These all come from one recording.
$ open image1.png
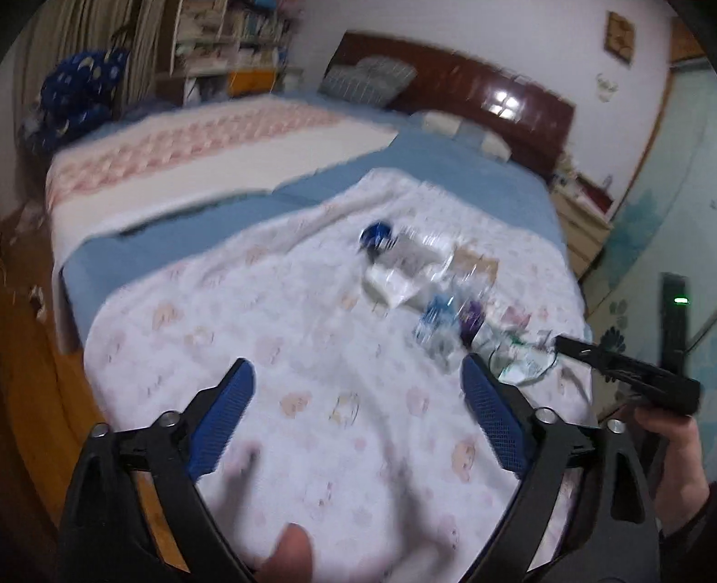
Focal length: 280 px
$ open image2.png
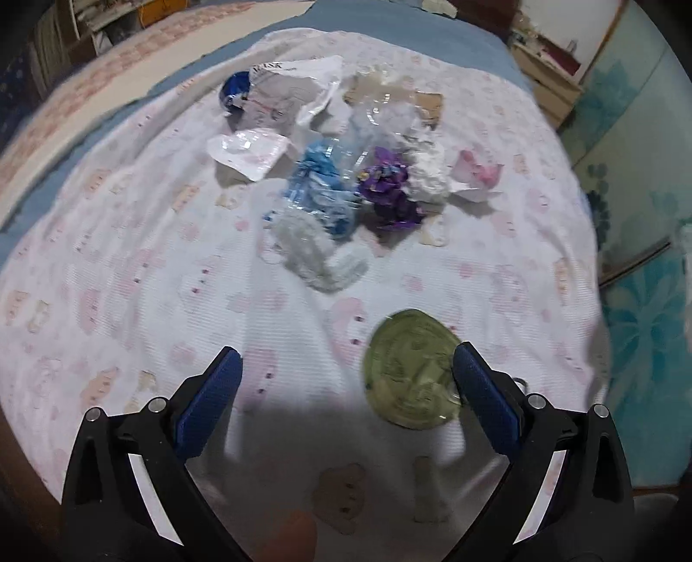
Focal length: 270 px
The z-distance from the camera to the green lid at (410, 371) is 0.107 m.
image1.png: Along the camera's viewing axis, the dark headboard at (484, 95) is 1.350 m out.
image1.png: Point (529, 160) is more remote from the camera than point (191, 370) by 1.207 m.
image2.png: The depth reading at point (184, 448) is 0.053 m.
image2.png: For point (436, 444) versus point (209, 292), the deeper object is point (209, 292).
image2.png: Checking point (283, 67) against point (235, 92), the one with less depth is point (283, 67).
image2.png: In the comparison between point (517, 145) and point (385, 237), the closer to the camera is point (385, 237).
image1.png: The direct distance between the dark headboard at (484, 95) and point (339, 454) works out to 1.992 m.
